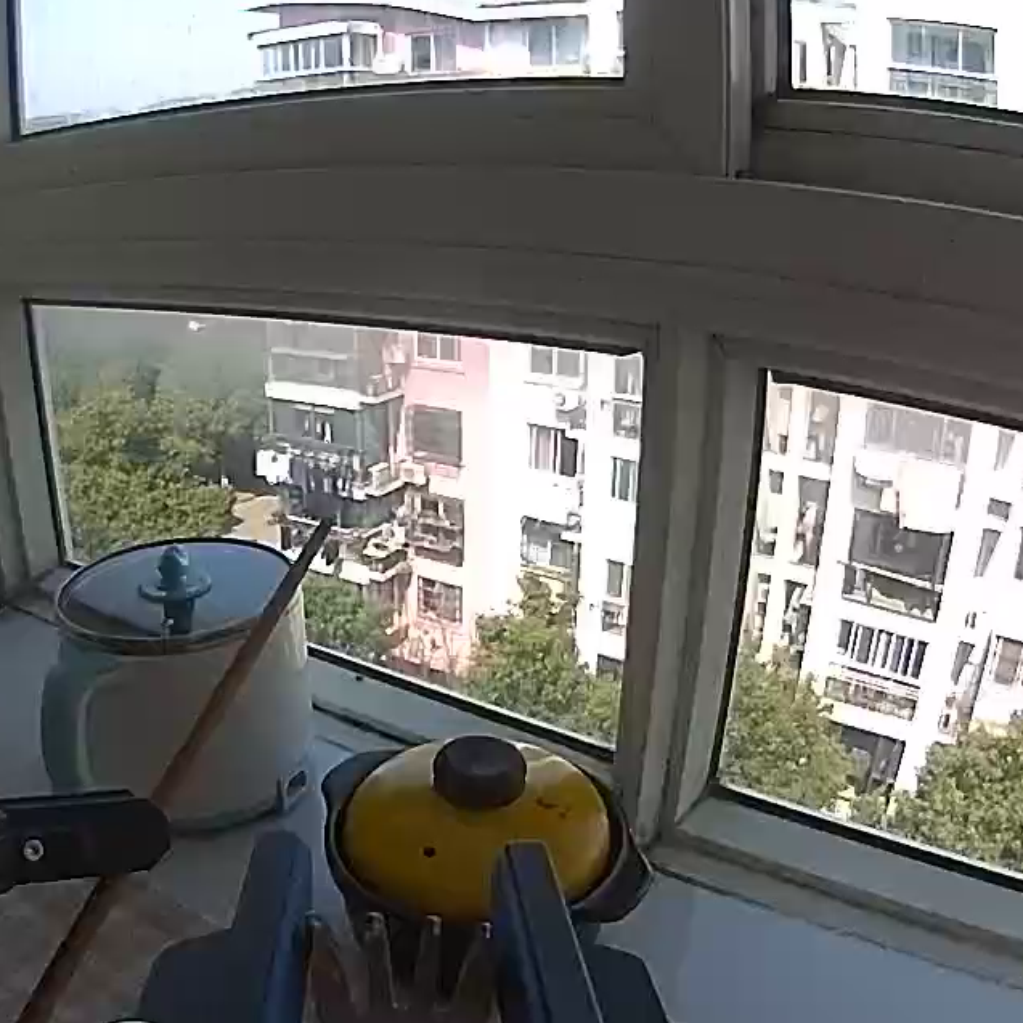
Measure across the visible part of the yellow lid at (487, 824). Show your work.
Actual span ≈ 14.6 cm
Edges: (344, 857), (603, 799)
Span in pixels = sqrt((603 - 344)^2 + (857 - 799)^2) = 265 px
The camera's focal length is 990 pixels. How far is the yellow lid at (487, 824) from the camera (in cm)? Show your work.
Depth = focal length * actual span / span in pixels = 990 * 14.6 / 265 = 54.5 cm
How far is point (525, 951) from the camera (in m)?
0.097
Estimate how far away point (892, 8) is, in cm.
39.8
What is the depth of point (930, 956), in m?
0.513
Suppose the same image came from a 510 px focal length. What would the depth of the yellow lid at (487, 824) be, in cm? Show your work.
Depth = focal length * actual span / span in pixels = 510 * 14.6 / 265 = 28.1 cm
